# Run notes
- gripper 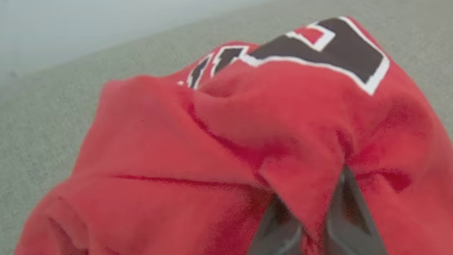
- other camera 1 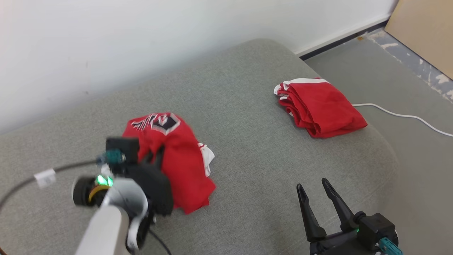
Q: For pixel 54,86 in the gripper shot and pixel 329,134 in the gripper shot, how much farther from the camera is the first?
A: 0.253 m farther.
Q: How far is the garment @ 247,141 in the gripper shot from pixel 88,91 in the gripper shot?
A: Roughly 0.266 m in a straight line.
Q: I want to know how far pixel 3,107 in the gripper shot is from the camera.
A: 0.329 m.
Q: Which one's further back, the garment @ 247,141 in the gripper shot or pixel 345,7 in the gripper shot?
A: The more distant is pixel 345,7 in the gripper shot.
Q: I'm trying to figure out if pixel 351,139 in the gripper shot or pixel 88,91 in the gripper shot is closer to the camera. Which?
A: Pixel 351,139 in the gripper shot.
